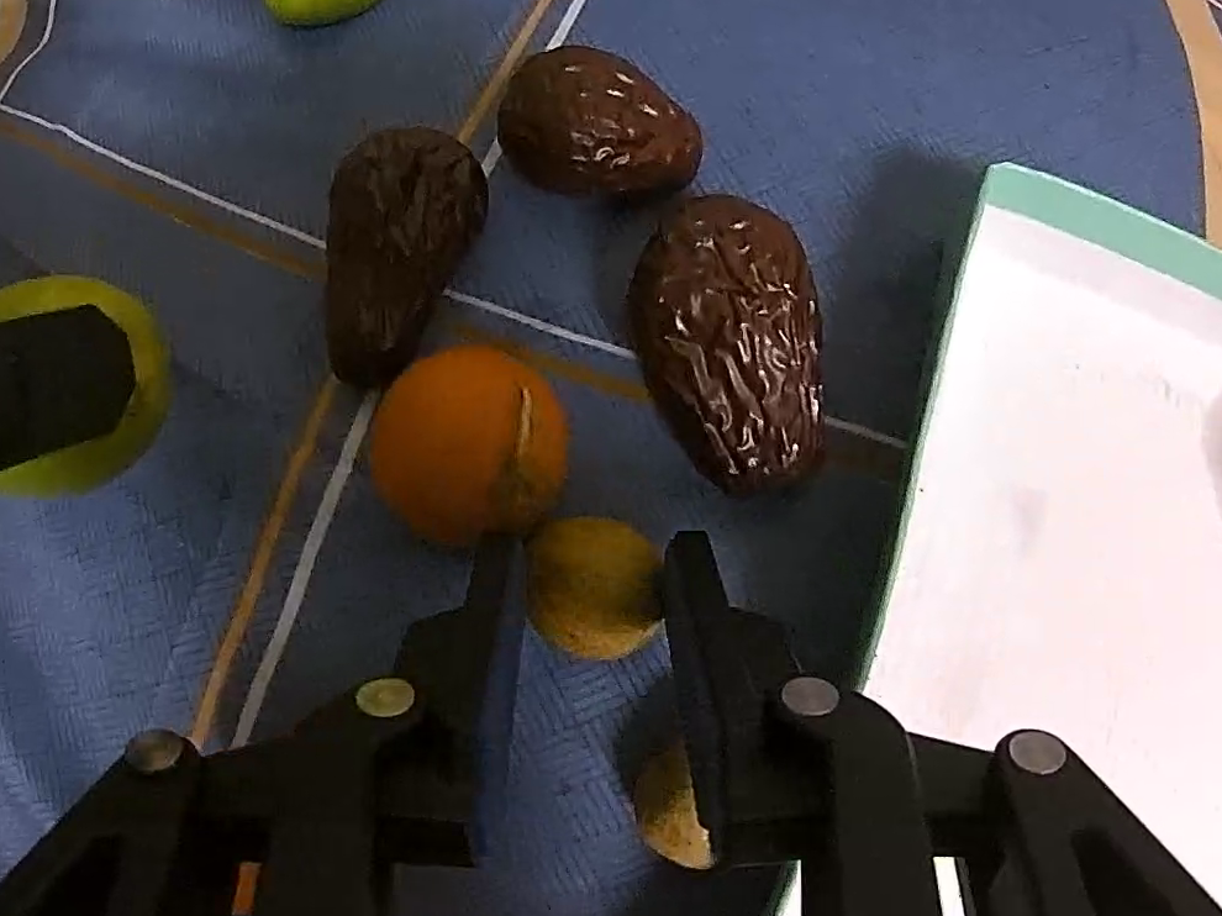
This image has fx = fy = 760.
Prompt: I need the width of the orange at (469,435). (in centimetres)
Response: It's about 3 centimetres across.

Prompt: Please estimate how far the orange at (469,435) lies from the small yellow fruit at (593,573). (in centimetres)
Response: I get 3 centimetres.

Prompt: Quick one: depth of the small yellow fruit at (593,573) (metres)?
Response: Around 0.12 metres.

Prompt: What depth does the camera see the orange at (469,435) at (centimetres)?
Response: I'd say 12 centimetres.

